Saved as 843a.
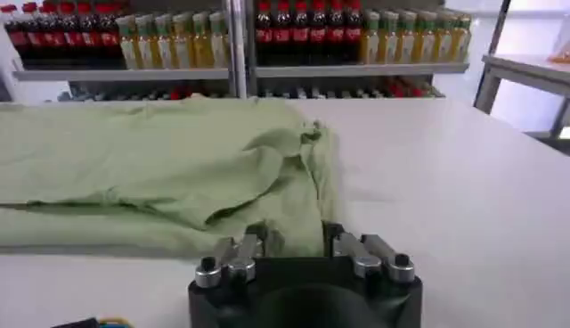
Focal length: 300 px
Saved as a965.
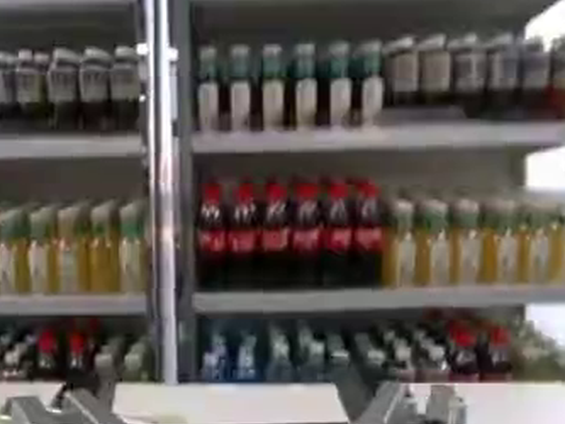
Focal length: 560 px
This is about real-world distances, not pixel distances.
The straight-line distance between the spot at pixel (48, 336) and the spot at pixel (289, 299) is 59.5 cm.
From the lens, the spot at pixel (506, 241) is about 132.1 cm away.
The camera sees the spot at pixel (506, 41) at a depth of 135.9 cm.
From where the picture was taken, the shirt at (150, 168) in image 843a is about 31.8 cm away.
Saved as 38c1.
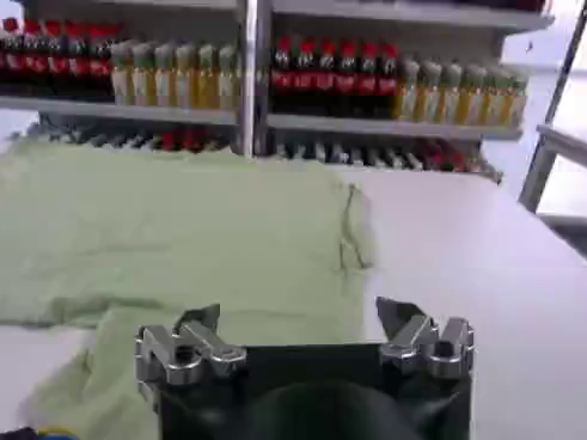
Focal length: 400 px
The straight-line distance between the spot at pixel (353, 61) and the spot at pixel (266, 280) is 70.1 cm.
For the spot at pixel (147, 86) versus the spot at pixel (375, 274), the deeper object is the spot at pixel (147, 86).
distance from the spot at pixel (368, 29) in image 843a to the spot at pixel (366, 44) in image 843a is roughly 5.3 cm
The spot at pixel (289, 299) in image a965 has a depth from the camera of 125.8 cm.
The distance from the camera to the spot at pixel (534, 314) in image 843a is 17.1 cm.
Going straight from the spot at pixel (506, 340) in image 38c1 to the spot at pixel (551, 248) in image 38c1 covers 18.0 cm.
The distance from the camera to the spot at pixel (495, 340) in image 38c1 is 28.7 cm.
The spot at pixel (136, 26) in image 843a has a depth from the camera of 116.8 cm.
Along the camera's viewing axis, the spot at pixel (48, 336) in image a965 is 129.6 cm out.
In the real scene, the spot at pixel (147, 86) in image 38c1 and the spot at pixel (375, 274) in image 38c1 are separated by 74.7 cm, point to point.
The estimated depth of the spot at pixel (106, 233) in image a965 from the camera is 127.7 cm.
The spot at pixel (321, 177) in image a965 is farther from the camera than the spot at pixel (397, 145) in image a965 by 28.5 cm.
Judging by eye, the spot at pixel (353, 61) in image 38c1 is 89.4 cm from the camera.
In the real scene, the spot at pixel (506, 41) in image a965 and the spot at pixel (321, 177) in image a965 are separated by 53.7 cm, point to point.
